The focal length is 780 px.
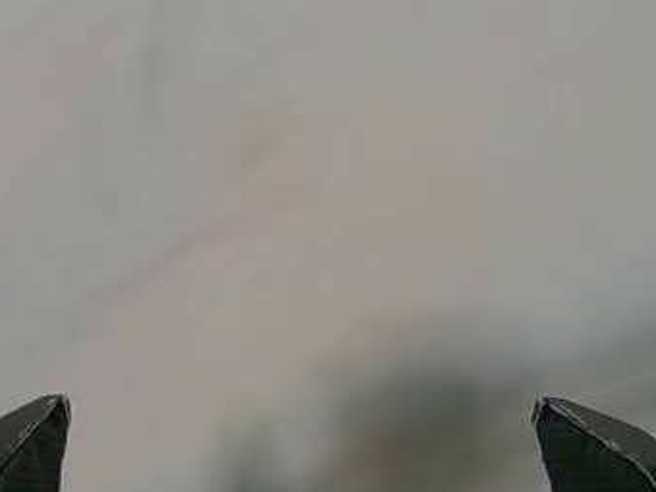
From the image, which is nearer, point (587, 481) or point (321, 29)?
point (587, 481)

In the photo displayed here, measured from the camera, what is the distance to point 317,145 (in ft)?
0.924

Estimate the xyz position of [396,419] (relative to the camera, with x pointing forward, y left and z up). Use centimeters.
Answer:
(27.1, -2.4, -6.0)

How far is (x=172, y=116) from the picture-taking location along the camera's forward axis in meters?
0.305

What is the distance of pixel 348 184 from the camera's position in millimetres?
273

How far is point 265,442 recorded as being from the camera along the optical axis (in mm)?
268

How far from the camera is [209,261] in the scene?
0.911 feet

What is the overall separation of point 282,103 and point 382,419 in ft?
0.392

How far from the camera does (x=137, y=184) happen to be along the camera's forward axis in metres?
0.299

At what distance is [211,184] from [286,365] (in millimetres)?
74

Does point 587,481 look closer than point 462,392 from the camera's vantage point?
Yes

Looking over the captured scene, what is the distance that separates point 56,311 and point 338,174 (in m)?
0.118

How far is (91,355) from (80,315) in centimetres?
1.7

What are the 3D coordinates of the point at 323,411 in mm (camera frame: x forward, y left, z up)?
(265, 2, -57)

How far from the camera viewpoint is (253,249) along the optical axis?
0.275 metres

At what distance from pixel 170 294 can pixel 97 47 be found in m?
0.122

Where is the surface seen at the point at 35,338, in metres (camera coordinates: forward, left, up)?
(0.287, 0.111, -0.035)

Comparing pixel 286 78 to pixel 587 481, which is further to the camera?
pixel 286 78

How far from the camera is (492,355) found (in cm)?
25.9

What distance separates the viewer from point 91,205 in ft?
0.991

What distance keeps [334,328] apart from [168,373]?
0.061 metres
